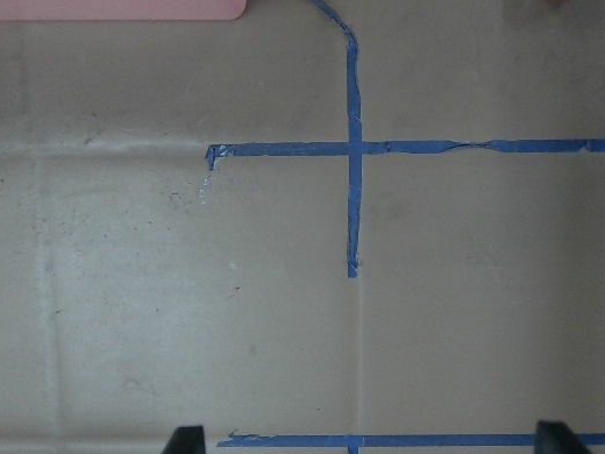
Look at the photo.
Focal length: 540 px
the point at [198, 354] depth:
446mm
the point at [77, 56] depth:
425mm
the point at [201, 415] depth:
452mm
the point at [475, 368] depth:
435mm
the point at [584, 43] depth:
403mm
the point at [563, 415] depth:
435mm
